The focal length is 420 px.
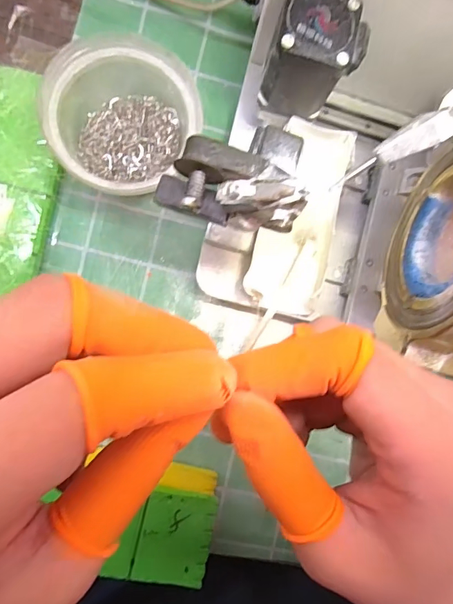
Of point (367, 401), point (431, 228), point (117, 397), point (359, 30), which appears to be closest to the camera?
point (117, 397)

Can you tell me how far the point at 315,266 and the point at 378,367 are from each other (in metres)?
0.185

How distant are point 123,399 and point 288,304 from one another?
0.220 m

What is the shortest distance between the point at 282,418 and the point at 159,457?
41 mm

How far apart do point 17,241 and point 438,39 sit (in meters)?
0.300

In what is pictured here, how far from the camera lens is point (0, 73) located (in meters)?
0.311

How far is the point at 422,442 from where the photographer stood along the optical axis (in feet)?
0.389

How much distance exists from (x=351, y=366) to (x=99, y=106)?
283mm

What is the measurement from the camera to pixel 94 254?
0.317 m

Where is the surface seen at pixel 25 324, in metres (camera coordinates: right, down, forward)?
(-0.048, 0.006, 0.100)

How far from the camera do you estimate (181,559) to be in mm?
282

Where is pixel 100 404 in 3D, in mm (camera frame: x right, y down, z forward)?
(-28, 23, 92)

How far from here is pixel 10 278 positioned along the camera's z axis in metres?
0.296

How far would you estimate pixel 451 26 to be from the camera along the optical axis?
0.834 feet

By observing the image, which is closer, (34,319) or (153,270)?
(34,319)

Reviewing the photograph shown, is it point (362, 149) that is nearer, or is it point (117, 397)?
point (117, 397)

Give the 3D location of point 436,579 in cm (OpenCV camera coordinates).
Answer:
(6.8, 9.1, 12.9)

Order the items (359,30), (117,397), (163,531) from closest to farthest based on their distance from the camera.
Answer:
(117,397)
(359,30)
(163,531)

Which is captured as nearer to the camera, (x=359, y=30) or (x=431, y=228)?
(x=431, y=228)

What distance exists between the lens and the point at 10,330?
3.88 inches

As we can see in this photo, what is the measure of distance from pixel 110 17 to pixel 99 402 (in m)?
0.350

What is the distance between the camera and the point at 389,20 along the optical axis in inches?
10.41

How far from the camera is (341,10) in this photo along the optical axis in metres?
0.236
